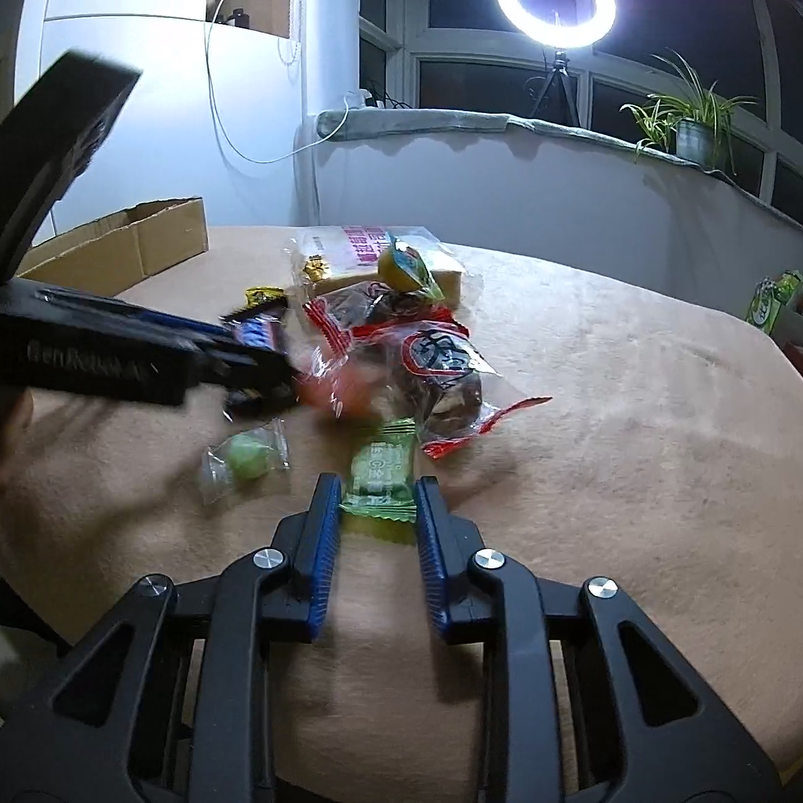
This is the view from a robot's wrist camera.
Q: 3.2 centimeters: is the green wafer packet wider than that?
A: No
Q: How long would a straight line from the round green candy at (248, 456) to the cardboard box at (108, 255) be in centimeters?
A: 28.6 centimeters
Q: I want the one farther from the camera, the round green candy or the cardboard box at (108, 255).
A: The cardboard box
